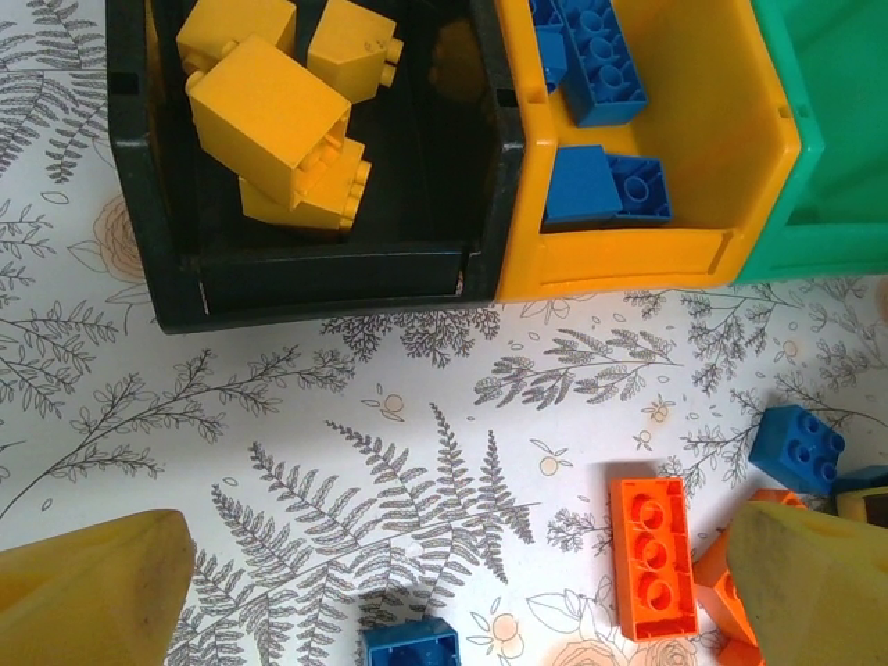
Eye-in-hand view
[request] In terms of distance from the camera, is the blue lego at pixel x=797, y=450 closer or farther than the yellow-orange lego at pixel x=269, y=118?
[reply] farther
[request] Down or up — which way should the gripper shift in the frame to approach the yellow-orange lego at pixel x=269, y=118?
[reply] up
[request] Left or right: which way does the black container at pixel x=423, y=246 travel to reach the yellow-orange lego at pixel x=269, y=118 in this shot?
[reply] left
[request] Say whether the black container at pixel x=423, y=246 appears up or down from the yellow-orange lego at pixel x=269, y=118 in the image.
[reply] down
